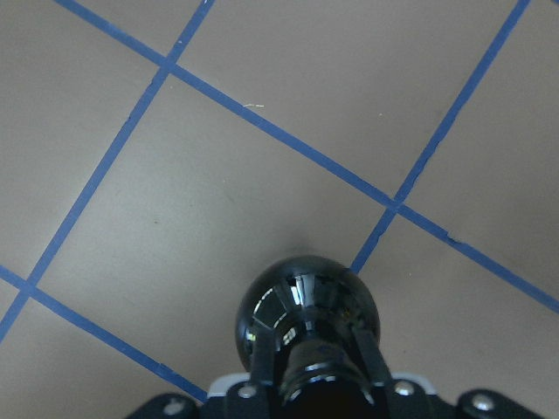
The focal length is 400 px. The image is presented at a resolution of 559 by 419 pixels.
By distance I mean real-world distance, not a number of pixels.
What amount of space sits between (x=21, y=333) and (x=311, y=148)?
1.027 ft

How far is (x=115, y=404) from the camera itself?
0.37 metres

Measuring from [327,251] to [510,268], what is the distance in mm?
167

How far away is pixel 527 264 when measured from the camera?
0.37m

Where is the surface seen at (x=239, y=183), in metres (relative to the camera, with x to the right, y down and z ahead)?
(-0.039, -0.023, 0.365)

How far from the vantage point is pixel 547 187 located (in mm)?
365

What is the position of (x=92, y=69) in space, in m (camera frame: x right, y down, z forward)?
(-0.173, -0.126, 0.365)

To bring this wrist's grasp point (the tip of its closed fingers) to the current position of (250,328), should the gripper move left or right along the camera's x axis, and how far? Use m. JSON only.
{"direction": "left", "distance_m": 0.029}

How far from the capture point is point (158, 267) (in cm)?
36.6

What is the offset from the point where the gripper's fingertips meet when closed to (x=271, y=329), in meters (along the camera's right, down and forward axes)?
(-0.018, -0.001, 0.033)

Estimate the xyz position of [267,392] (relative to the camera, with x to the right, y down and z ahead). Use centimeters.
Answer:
(-0.5, 5.6, 12.2)

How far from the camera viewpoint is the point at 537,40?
14.33 inches

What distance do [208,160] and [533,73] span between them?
304mm

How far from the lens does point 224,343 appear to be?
1.203ft

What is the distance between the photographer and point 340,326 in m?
0.18

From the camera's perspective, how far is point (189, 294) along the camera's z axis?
36.6 centimetres

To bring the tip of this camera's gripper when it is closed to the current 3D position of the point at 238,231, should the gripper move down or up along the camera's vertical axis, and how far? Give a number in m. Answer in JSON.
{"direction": "up", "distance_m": 0.038}

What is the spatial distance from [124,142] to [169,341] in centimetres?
18.5

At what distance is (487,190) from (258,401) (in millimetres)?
327

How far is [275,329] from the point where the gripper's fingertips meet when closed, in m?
0.03

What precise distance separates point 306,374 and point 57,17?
1.282 ft

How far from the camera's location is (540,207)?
1.199 ft
